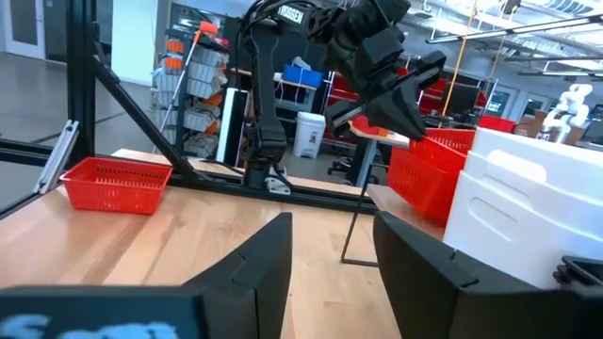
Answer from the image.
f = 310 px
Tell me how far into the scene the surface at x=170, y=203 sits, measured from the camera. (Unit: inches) About 22.8in from the camera.
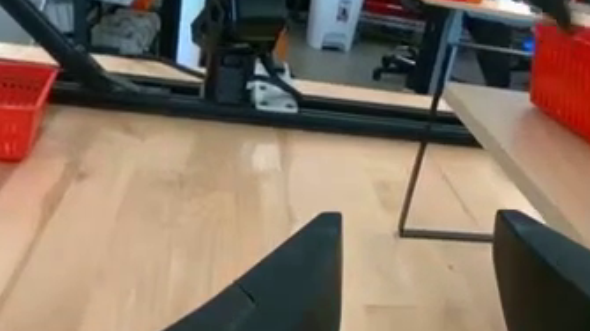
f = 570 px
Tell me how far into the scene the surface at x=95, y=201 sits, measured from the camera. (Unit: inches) About 19.4in from the camera.
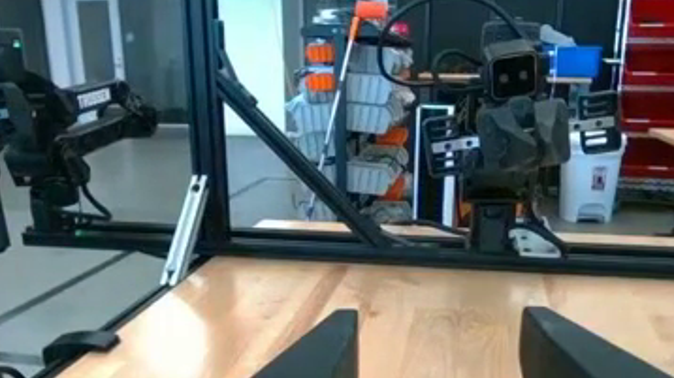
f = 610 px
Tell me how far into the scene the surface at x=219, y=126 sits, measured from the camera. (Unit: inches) About 30.6in from the camera.
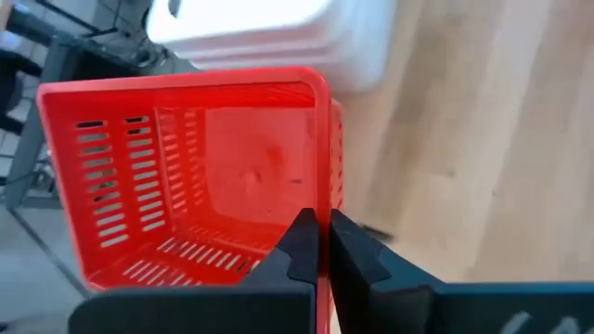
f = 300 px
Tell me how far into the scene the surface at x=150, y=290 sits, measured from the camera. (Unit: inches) About 1.4in from the camera.
